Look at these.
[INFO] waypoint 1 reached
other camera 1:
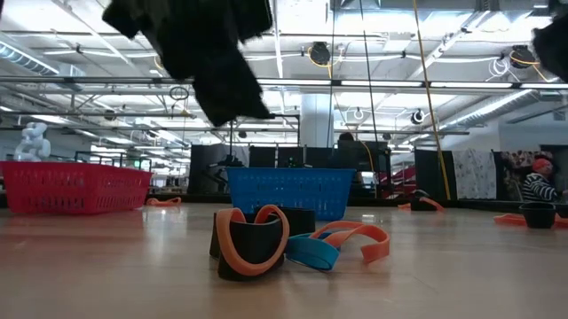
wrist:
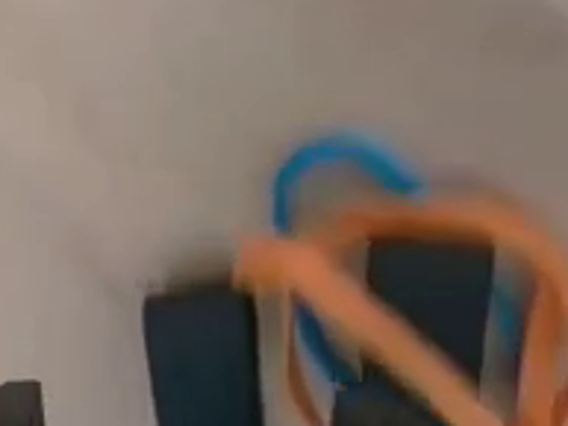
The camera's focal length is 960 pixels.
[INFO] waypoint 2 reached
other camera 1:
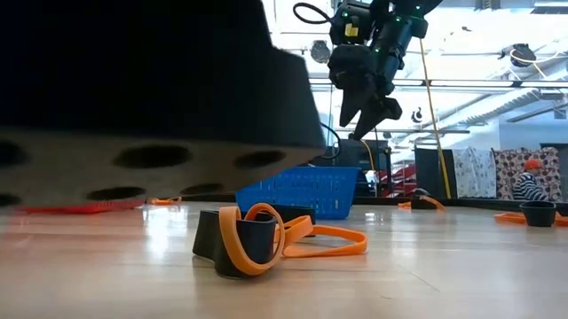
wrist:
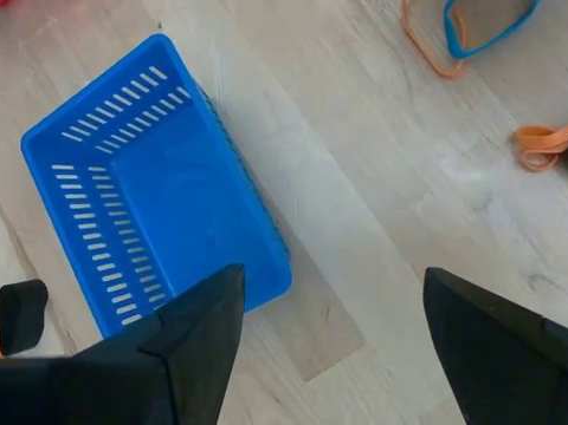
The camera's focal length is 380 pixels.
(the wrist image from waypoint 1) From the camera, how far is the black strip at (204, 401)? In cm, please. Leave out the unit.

18.8

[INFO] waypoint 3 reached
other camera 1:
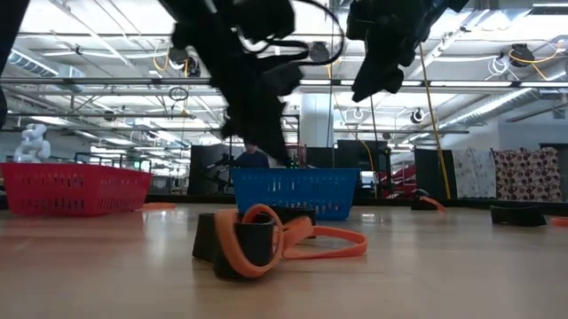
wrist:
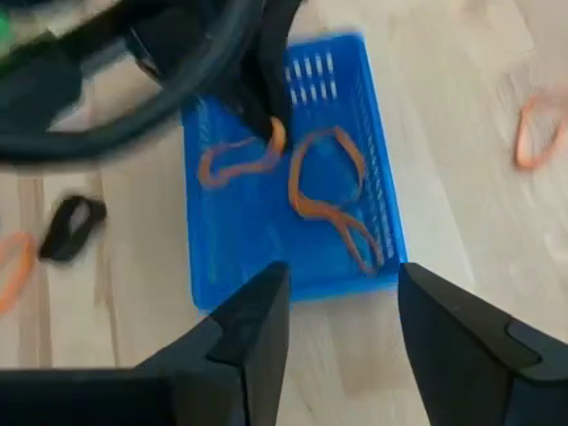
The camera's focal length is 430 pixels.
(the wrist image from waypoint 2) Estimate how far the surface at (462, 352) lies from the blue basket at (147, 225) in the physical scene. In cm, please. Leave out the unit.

23.2

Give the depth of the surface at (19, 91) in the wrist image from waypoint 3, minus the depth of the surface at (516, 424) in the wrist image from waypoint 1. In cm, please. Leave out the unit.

-4.1

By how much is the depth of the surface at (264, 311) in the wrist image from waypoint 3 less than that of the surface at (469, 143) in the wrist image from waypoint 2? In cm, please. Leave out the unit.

13.6

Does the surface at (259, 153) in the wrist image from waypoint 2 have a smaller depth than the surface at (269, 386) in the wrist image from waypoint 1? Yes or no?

No.

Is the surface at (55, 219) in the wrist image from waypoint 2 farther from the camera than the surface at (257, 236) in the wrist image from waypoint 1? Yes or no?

Yes.

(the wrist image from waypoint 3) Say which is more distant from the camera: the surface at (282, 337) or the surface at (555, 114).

surface at (555, 114)

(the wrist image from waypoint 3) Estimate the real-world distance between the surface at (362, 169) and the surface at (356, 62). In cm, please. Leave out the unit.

6.7

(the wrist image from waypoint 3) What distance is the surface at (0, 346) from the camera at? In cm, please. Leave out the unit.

30.2

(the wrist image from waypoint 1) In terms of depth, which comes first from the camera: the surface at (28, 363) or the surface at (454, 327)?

surface at (454, 327)

